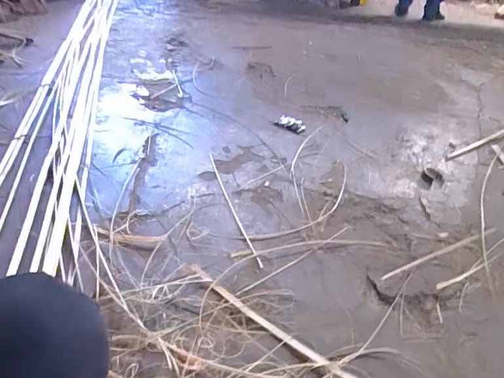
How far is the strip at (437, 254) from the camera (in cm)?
97.1
